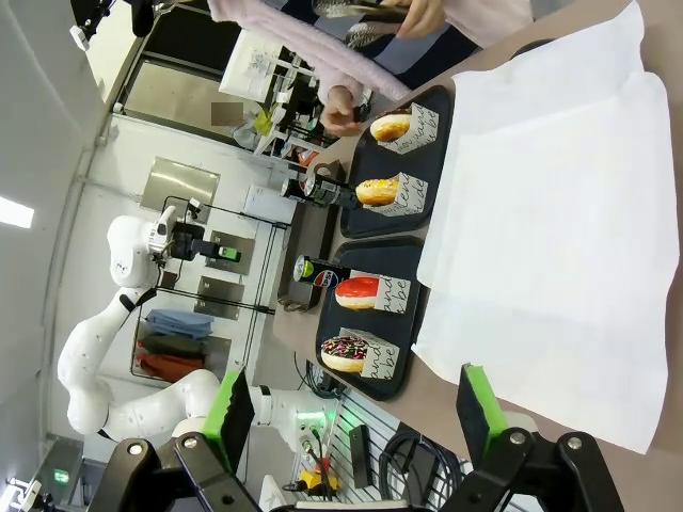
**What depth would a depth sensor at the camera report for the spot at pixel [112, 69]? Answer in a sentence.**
Seen from the camera, the spot at pixel [112, 69] lies at a depth of 336 cm.

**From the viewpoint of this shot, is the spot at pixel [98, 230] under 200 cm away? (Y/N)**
N

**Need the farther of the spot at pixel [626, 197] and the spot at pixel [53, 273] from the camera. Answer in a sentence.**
Of the spot at pixel [626, 197] and the spot at pixel [53, 273], the more remote from the camera is the spot at pixel [53, 273].

